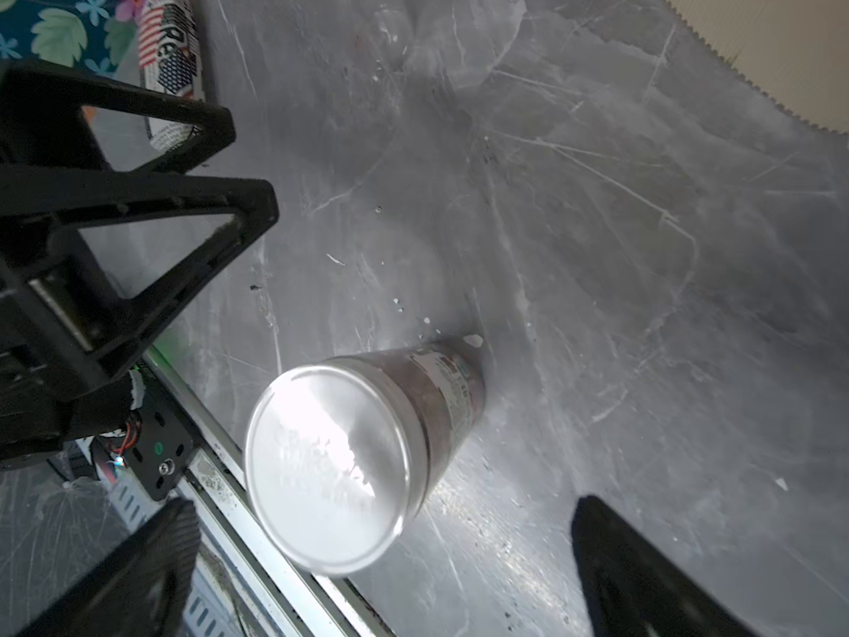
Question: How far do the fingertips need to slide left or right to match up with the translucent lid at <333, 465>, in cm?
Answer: 1.4 cm to the left.

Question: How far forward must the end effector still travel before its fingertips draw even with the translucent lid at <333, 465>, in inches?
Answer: Roughly 1.1 in.

